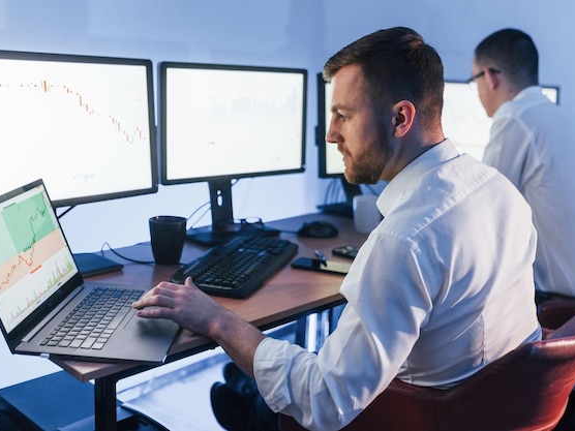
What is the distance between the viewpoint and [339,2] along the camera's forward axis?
2.71 metres

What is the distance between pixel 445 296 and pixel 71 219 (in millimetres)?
1343

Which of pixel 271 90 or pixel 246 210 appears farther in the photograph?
pixel 246 210

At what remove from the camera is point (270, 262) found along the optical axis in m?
1.65

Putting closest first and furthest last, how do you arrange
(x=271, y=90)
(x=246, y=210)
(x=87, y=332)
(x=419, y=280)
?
(x=419, y=280) → (x=87, y=332) → (x=271, y=90) → (x=246, y=210)

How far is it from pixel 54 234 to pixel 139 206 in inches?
31.3

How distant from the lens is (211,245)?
1879 mm

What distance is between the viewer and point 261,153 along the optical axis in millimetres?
2068

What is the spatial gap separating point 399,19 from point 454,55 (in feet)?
1.37

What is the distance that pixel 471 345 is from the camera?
1078mm

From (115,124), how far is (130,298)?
51 centimetres

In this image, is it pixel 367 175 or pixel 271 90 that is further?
pixel 271 90

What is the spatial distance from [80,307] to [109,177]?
1.52 ft

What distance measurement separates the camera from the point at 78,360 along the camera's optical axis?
1094 millimetres

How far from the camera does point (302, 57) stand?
2626 millimetres

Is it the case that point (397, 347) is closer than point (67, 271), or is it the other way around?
point (397, 347)

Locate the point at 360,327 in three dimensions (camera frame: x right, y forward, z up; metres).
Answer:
(0.11, 1.02, -0.17)

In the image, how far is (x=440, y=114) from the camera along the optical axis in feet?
4.01

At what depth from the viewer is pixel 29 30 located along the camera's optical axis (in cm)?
180

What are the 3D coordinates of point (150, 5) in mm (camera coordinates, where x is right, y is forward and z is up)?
(-427, 2071, 654)

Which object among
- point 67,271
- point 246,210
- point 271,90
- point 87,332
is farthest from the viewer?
point 246,210

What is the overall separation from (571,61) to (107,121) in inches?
103

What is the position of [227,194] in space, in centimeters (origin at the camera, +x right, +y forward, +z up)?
(-19, 204, 6)
